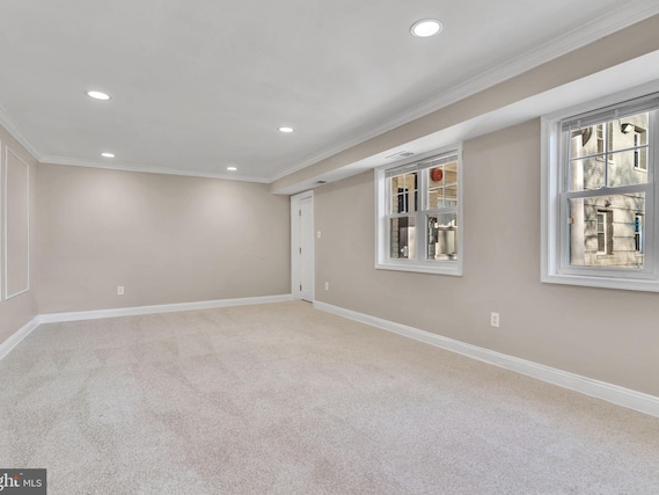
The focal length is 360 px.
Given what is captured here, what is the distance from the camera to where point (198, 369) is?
3147mm

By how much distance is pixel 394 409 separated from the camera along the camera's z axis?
2.34 meters

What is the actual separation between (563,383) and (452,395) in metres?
0.91

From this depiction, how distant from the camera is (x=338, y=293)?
553 centimetres

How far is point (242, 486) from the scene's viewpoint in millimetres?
1624

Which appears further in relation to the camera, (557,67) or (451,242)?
(451,242)

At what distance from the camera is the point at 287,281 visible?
23.1 ft

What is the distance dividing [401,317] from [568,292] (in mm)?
1927

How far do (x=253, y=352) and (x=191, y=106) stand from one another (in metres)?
2.42

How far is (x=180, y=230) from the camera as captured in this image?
19.8ft

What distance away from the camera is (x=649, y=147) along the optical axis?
234 cm

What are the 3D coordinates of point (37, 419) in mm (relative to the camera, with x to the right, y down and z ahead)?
(-1827, 1074, 2271)

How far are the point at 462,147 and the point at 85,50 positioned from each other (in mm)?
3147

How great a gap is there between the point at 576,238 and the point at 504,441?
171cm

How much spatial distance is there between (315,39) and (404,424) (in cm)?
244

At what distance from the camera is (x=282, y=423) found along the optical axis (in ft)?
7.14

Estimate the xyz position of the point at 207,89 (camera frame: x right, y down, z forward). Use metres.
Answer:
(-1.00, -1.29, 2.95)

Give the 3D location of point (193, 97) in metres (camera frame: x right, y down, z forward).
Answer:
(-1.17, -1.29, 3.10)

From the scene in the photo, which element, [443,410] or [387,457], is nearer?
[387,457]

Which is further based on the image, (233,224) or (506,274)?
(233,224)

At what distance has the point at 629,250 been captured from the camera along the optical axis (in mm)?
2454

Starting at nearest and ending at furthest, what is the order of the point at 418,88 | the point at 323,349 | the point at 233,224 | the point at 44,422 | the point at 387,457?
the point at 387,457 < the point at 44,422 < the point at 418,88 < the point at 323,349 < the point at 233,224

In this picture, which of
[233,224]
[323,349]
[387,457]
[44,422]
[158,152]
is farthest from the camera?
[233,224]
